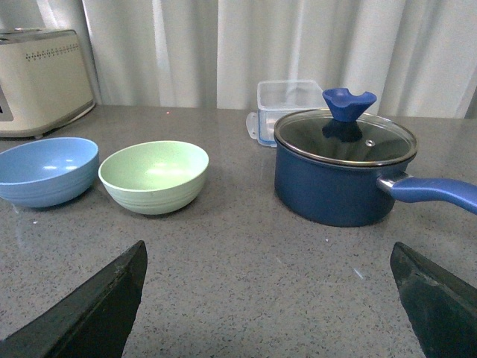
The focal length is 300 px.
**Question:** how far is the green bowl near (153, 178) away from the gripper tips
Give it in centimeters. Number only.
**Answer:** 35.0

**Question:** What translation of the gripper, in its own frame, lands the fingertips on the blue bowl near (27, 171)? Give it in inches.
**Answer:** 12.2 left, 5.0 down and 11.6 forward

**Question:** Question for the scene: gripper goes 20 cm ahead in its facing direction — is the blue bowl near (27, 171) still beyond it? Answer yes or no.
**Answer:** Yes

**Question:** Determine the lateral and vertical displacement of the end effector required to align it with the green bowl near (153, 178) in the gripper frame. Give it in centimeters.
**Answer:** 13.1 left and 13.8 down

